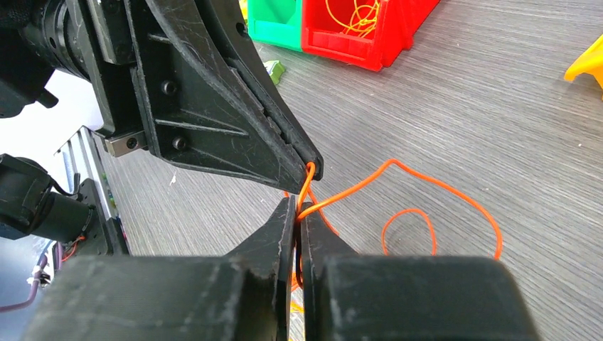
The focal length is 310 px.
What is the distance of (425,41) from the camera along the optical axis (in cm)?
34.3

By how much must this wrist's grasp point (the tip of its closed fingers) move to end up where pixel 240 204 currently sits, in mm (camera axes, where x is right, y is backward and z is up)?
(-69, -203, -21)

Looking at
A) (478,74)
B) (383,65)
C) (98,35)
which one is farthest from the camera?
(383,65)

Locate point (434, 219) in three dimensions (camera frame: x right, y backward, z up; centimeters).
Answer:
(10.6, -24.8, -3.9)

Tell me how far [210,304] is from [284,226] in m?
0.07

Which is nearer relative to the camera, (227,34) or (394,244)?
(227,34)

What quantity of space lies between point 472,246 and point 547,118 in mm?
122

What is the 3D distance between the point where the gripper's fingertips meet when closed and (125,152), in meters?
0.09

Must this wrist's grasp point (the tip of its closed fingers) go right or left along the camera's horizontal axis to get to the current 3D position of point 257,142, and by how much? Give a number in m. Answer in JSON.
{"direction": "left", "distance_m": 0.018}

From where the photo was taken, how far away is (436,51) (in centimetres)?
32.9

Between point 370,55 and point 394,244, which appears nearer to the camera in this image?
point 394,244

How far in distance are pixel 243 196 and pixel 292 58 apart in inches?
8.50

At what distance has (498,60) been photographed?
29.0cm

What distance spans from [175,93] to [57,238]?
42.2cm

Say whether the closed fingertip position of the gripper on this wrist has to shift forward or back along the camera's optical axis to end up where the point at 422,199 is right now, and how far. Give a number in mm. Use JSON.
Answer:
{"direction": "forward", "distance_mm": 111}

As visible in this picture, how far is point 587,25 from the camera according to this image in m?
0.27

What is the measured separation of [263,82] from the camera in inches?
5.70

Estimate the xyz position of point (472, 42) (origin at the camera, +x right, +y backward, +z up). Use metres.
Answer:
(0.174, -0.313, 0.132)

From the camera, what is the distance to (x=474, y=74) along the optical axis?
0.29m

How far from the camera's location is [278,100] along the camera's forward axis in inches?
5.75

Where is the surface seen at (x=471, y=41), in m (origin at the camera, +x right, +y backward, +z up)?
(0.173, -0.314, 0.134)

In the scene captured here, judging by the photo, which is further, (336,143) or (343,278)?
(336,143)

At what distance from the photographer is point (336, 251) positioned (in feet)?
0.27

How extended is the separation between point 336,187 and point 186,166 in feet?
0.57

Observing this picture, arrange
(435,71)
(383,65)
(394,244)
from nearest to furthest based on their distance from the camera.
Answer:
(394,244) < (435,71) < (383,65)

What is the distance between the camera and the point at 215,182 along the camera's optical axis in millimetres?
389

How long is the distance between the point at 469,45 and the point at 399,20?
0.08 m
